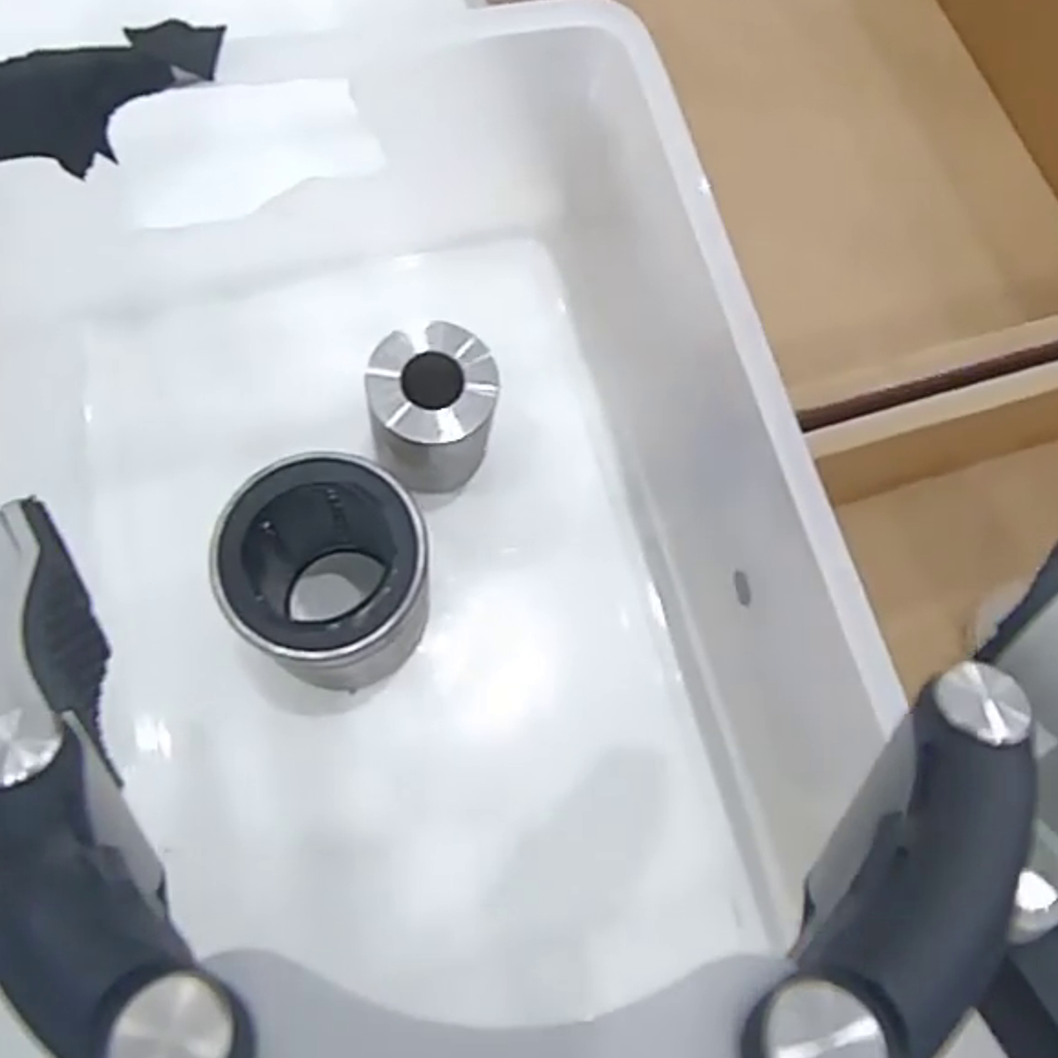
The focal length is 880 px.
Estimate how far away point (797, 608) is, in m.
0.205
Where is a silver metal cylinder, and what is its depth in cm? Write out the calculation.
Pixel: (432, 381)
Edges: (371, 418), (497, 396)
Apparent size = sqrt((497 - 371)^2 + (418 - 396)^2) = 128 px
Actual size: about 3.5 cm
Depth = focal length * actual size / apparent size = 880 * 3.5 / 128 = 24.1 cm
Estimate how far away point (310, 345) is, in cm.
30.1
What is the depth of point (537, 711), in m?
0.267
